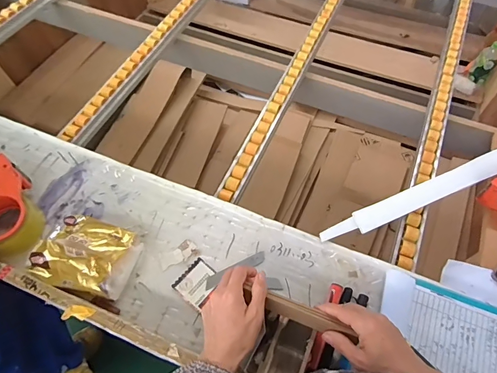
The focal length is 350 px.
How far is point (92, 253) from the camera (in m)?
0.526
